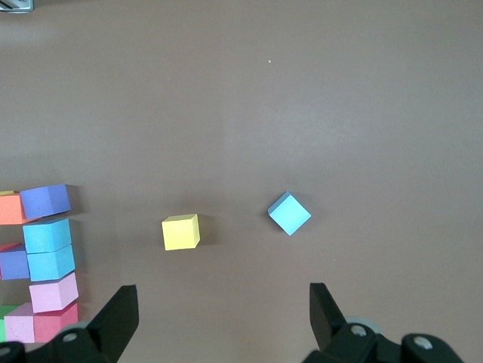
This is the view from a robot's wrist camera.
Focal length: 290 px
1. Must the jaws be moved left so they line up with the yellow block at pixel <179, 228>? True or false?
true
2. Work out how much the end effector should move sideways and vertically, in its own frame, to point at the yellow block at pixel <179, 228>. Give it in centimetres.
left by 11.3 centimetres / down by 8.2 centimetres
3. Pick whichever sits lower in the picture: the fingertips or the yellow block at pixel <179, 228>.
the fingertips
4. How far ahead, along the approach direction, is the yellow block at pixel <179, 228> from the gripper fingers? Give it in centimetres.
42.2 centimetres
